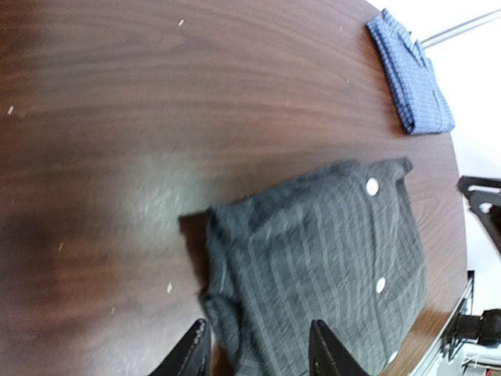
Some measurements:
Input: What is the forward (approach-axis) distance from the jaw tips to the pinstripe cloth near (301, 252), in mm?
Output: 72
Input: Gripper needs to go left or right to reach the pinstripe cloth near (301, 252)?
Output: right
